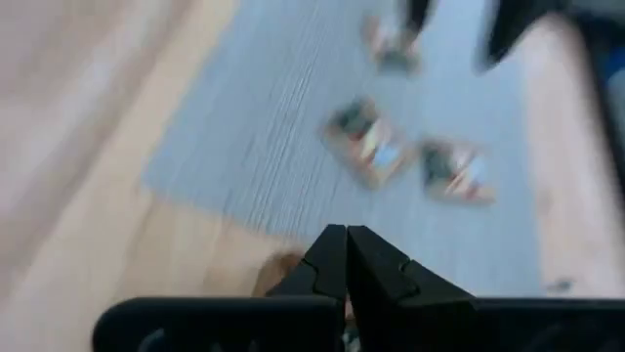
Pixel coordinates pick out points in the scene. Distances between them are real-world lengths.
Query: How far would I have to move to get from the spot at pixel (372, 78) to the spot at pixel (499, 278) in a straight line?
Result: 218 mm.
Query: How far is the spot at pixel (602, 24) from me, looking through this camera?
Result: 502 mm.
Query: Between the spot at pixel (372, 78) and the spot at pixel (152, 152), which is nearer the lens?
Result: The spot at pixel (152, 152).
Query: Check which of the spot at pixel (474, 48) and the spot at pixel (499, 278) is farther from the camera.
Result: The spot at pixel (474, 48).
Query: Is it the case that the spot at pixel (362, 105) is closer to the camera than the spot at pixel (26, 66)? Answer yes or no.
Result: No.
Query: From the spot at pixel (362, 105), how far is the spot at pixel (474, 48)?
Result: 202 mm.
